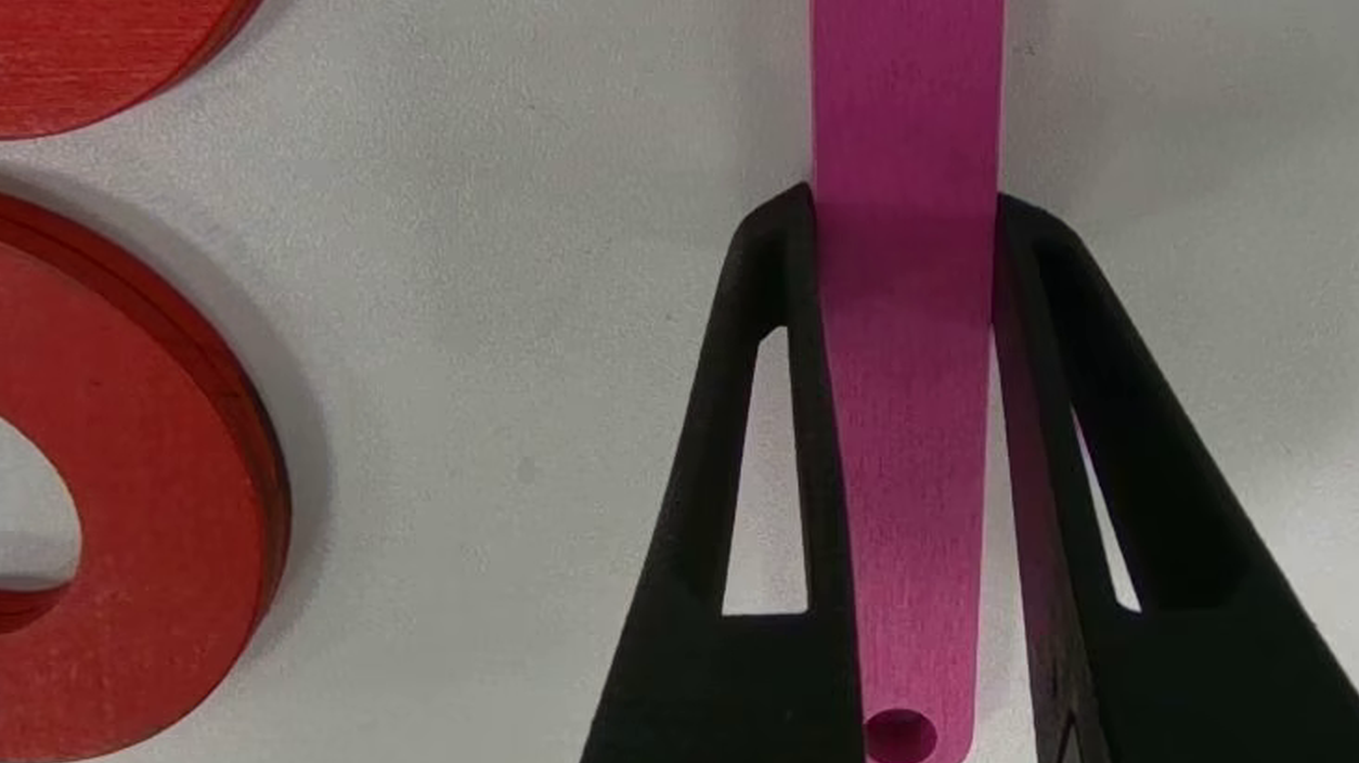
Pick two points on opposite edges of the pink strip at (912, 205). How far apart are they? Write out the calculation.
Real size ≈ 1.6 cm
Opposite edges: (817, 203), (994, 208)
Size in the image = √((994 − 817)² + (208 − 203)²) = 177 px
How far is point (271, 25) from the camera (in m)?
0.117
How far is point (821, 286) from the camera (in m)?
0.113
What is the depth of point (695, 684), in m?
0.075
